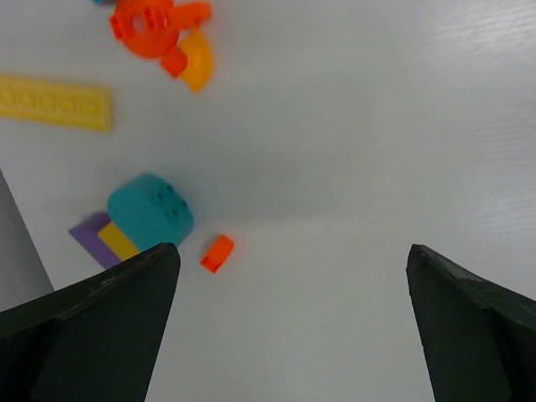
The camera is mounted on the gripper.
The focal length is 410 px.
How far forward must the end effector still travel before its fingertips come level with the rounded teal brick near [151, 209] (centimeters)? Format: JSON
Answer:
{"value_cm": 11}
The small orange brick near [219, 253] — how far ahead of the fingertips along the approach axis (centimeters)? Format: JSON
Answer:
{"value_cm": 10}
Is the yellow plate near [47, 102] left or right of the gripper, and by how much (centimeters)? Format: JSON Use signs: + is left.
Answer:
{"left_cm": 19}
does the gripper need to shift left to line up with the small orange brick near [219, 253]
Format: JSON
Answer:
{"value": true}
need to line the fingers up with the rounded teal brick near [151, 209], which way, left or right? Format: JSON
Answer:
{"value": "left"}
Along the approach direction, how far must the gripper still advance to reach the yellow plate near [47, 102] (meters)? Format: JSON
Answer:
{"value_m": 0.18}
